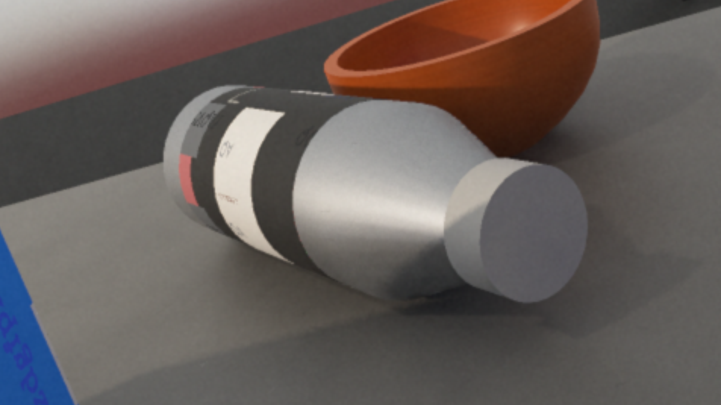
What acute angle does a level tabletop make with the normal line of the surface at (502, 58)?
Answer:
~2 degrees
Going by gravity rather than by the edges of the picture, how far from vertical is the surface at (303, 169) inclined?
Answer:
~42 degrees
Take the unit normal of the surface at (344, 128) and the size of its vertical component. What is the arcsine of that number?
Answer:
~71 degrees
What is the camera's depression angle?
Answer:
~19 degrees
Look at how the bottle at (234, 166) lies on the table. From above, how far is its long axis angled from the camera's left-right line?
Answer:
~58 degrees
